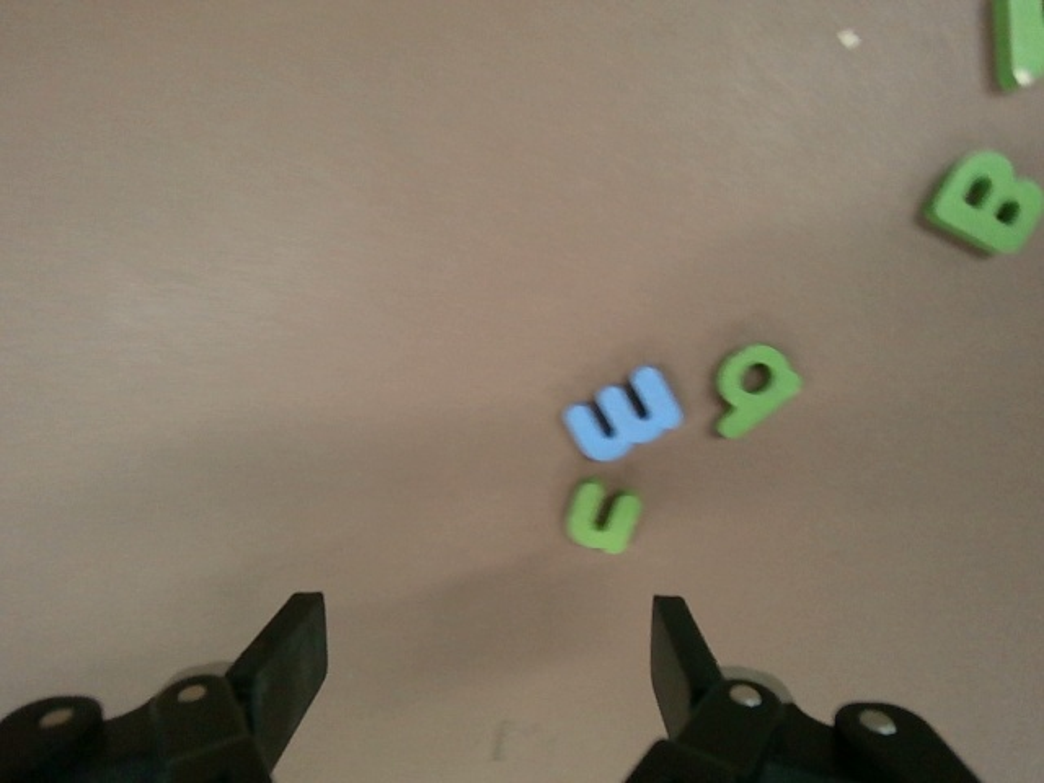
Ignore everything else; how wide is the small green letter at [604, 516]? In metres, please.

0.026

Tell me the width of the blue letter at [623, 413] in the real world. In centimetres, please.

2.4

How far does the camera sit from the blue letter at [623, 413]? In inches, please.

8.8

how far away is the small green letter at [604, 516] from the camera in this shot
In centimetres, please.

24.0

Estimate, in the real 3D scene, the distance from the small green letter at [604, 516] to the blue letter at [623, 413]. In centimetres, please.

4.3

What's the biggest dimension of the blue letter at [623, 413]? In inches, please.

1.5

